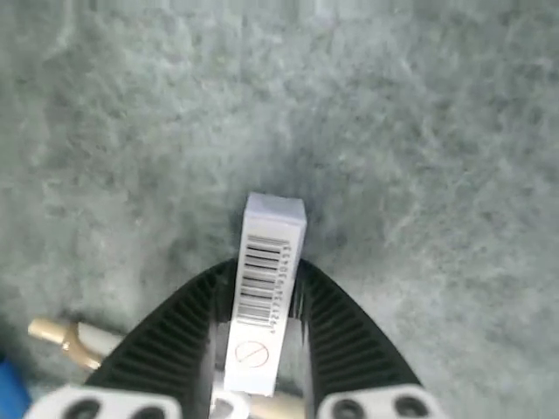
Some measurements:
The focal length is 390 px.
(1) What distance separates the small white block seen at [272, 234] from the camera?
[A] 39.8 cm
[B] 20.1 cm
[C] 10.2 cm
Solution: C
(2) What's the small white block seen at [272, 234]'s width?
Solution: 1.6 cm
